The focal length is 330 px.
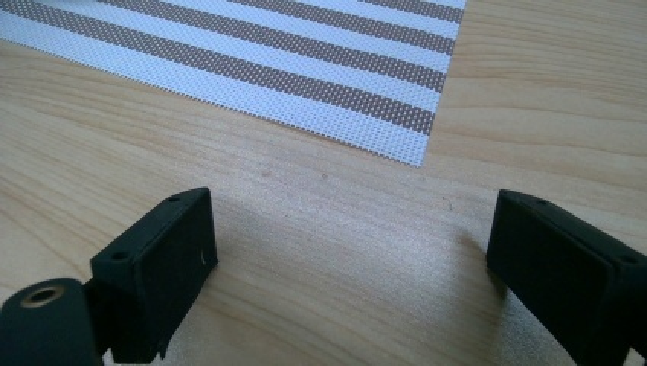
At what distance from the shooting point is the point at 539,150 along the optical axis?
12.1 cm

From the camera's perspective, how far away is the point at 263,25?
152 millimetres

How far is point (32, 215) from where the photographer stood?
108 millimetres

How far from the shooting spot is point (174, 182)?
0.374ft

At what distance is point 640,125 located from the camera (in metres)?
0.127

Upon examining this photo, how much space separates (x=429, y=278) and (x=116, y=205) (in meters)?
0.103

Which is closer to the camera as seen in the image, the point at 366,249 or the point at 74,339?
the point at 74,339

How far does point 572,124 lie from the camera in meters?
0.127

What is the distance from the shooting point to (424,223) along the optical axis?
10.7 centimetres

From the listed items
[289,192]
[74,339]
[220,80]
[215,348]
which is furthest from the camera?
[220,80]

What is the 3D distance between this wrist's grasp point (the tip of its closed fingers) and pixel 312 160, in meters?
0.020

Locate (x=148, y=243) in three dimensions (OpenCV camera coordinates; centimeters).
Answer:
(-3.2, 1.1, 6.0)

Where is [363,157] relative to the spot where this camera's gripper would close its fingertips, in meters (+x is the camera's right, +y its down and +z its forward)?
(0.006, -0.015, 0.006)

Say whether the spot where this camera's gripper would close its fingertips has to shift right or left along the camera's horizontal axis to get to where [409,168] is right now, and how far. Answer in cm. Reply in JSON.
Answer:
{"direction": "right", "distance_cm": 2.2}

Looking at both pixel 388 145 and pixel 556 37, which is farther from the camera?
pixel 556 37

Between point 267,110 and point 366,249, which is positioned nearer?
point 366,249

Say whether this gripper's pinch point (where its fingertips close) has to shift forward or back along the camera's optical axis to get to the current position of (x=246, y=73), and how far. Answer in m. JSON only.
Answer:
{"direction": "forward", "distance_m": 0.025}

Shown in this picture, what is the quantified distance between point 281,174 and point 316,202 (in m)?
0.016

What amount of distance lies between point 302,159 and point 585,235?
0.268 ft

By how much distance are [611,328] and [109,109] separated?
16.1cm

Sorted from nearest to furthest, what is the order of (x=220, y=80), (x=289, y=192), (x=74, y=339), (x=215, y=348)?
(x=74, y=339)
(x=215, y=348)
(x=289, y=192)
(x=220, y=80)

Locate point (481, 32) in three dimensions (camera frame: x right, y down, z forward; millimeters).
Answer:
(73, -69, 151)

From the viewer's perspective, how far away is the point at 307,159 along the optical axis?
0.389 ft

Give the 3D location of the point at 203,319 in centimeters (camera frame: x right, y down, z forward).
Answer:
(-3.4, 3.9, 9.4)

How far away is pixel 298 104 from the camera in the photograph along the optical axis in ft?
0.426

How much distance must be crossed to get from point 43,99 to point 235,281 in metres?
0.110
